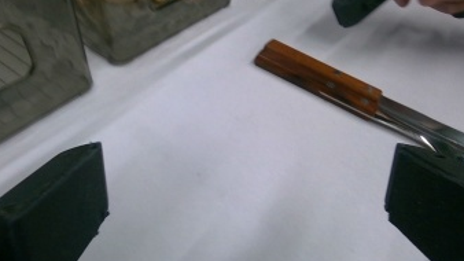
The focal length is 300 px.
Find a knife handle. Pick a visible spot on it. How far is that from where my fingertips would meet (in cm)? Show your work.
Where the fingertips would meet: at (245, 154), depth ≈ 11.4 cm
Knife handle: at (283, 61), depth ≈ 23.4 cm
Forward = object depth - fingertip depth = 23.4 - 11.4 = 12.0 cm
Right of the fingertips ≈ 4.0 cm
Down from the fingertips ≈ -6.5 cm
Straight-line distance = sqrt(forward^2 + right^2 + down^2) = sqrt(12.0^2 + 4.0^2 + (-6.5)^2) = 14.2 cm
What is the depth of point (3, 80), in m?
0.20
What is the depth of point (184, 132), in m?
0.19
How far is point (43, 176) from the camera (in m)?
0.07
